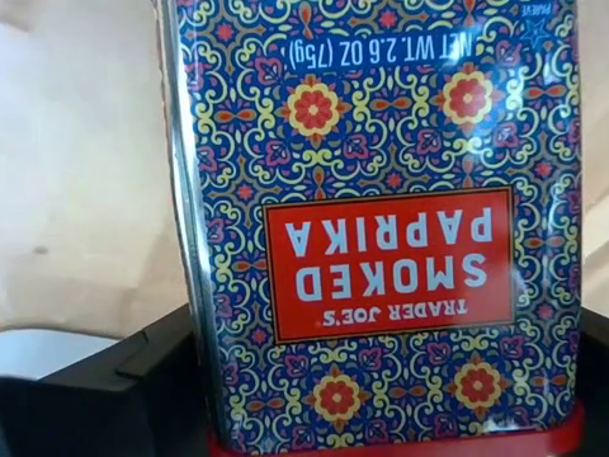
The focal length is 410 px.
larger camera distance point (12, 409) or the red-lidded spice box at (388, 191) ... the red-lidded spice box at (388, 191)
depth of point (456, 34) ... 6.1 centimeters
camera-to-point (206, 128) distance ... 6.5 centimeters
estimated depth of point (434, 296) ... 6.6 centimeters
camera-to-point (230, 212) distance ... 6.6 centimeters
